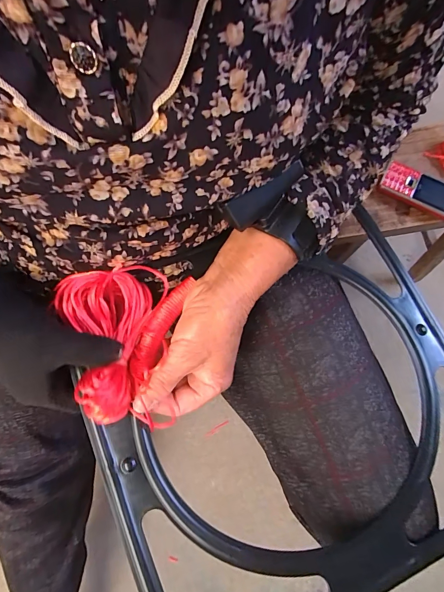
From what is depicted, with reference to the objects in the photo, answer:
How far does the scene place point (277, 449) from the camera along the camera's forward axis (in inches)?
12.24

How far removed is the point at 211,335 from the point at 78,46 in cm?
18.6

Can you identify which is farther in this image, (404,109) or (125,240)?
(404,109)

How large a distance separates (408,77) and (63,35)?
0.807ft

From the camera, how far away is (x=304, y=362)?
0.977ft

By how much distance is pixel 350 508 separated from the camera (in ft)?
0.909

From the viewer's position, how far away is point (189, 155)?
191 millimetres

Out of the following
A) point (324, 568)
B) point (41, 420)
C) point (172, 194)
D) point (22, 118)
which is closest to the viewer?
point (22, 118)

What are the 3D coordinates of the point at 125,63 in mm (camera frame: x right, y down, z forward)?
(-45, -109, 152)

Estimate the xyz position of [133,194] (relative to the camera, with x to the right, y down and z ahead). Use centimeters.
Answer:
(-5.8, -6.6, 21.0)

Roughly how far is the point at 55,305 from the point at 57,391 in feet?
0.228

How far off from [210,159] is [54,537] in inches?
22.05

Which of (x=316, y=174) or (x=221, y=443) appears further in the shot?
(x=221, y=443)

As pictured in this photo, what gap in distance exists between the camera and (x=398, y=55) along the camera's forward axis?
0.232 m

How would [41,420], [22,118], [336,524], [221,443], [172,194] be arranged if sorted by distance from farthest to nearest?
1. [221,443]
2. [41,420]
3. [336,524]
4. [172,194]
5. [22,118]

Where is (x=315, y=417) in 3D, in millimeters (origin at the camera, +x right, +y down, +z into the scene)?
(82, 107, 290)

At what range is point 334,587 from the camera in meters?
0.249

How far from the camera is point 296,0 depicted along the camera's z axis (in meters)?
0.151

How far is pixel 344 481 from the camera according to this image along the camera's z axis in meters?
0.280

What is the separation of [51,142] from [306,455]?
1.007 feet

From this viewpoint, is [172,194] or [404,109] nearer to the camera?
[172,194]

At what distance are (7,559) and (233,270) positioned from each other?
537 millimetres

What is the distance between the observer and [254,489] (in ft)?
2.360
